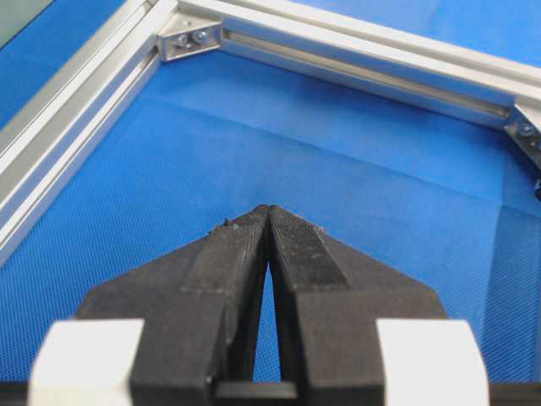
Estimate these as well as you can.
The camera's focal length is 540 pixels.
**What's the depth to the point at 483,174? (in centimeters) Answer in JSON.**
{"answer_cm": 28.6}

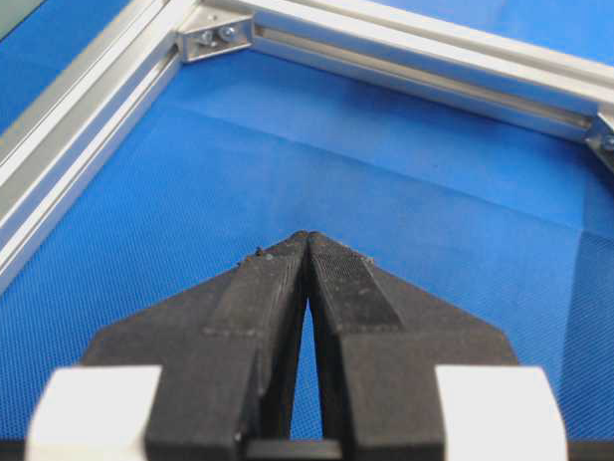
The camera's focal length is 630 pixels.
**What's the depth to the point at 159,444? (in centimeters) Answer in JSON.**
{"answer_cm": 6.1}

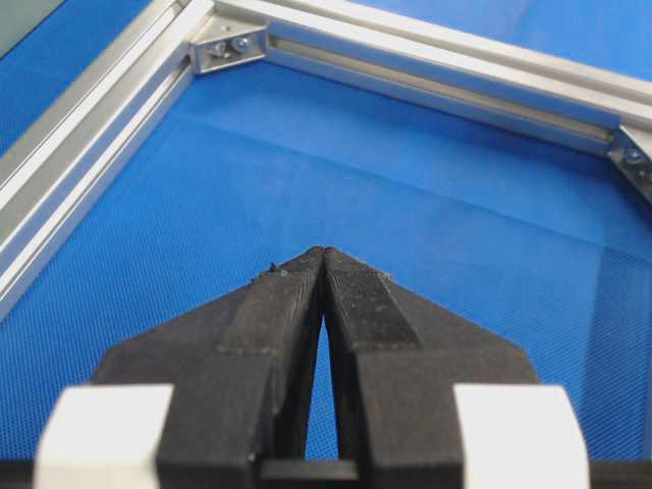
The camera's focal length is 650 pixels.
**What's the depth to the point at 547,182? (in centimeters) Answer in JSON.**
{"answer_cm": 29.6}

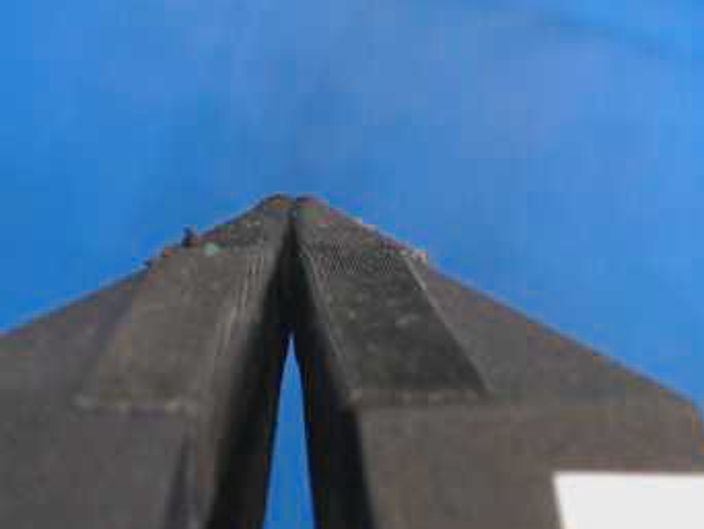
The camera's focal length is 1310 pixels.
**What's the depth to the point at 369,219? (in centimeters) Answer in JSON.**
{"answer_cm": 27.7}

